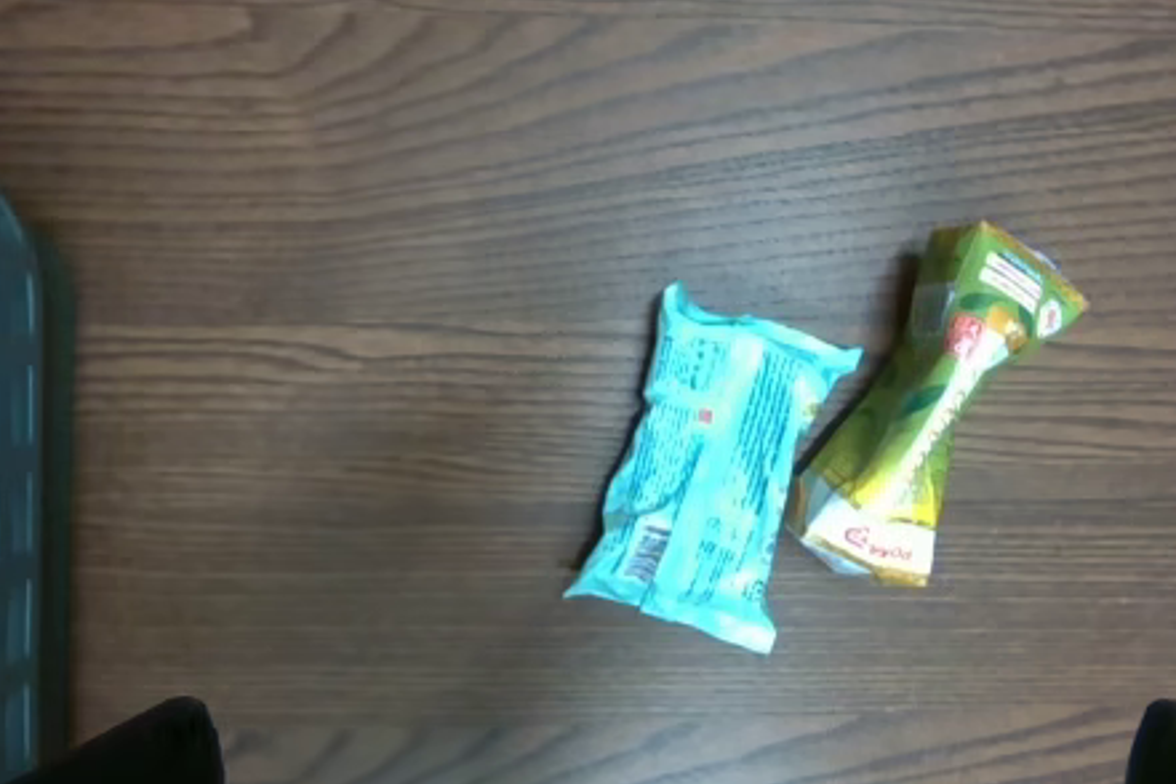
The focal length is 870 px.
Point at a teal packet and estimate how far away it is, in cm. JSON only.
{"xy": [742, 377], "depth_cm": 32.6}
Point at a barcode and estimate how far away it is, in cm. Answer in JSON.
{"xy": [652, 537], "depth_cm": 32.9}
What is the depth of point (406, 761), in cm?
35.4
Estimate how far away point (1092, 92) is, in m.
0.357
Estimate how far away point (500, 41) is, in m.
0.340
